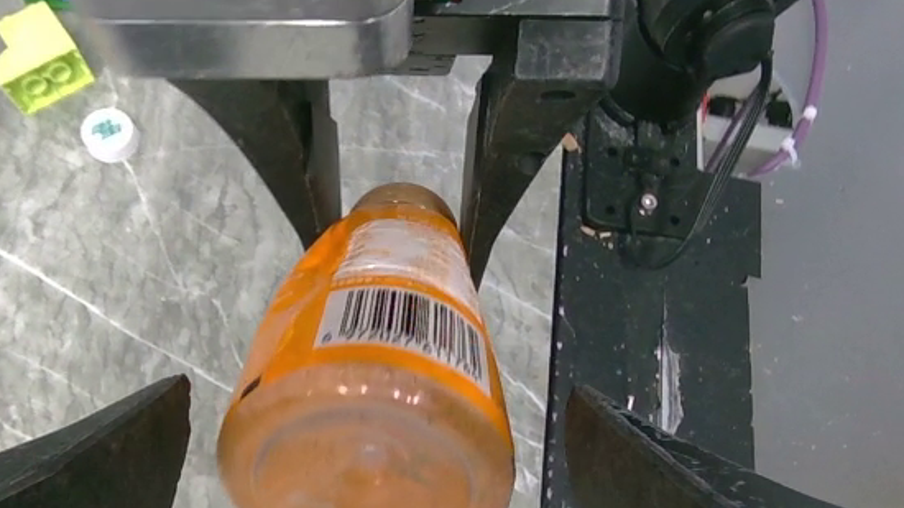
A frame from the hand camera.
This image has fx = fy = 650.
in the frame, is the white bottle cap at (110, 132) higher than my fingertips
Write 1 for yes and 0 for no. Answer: 1.
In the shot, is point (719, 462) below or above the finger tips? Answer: Point (719, 462) appears below the finger tips in the shot.
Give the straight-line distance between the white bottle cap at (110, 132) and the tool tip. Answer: Something like 0.307m.
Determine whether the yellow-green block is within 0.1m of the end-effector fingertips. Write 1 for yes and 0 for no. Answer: 0
